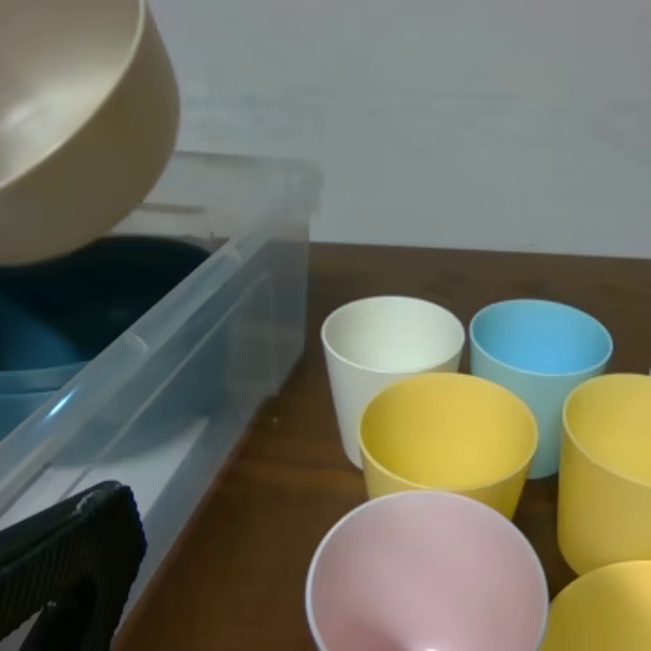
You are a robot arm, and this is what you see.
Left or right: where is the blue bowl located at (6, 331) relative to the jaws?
left
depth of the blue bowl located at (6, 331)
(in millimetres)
around 360 millimeters
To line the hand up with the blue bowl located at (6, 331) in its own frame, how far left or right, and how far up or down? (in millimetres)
253 millimeters to the left, 83 millimeters down
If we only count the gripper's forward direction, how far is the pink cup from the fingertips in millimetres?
around 96 millimeters
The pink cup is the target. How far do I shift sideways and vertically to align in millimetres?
5 millimeters to the right, 116 millimeters down
